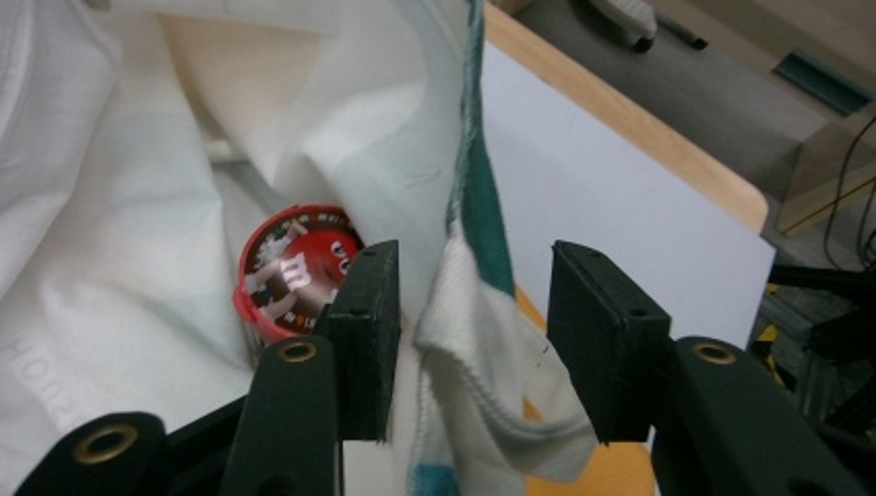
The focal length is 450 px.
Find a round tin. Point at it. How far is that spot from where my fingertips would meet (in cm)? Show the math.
Where the fingertips would meet: at (472, 273), depth: about 11.2 cm
Round tin: at (302, 249), depth: about 18.2 cm
Ahead = object depth - fingertip depth = 18.2 - 11.2 = 7.0 cm
Right of the fingertips: about -6.3 cm
Down from the fingertips: about -0.6 cm
Distance = sqrt(ahead^2 + right^2 + down^2) = sqrt(7.0^2 + (-6.3)^2 + (-0.6)^2) = 9.4 cm
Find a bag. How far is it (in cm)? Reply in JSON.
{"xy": [201, 112], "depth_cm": 25.0}
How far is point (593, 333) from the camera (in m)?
0.078
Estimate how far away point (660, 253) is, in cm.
33.9
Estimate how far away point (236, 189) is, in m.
0.271
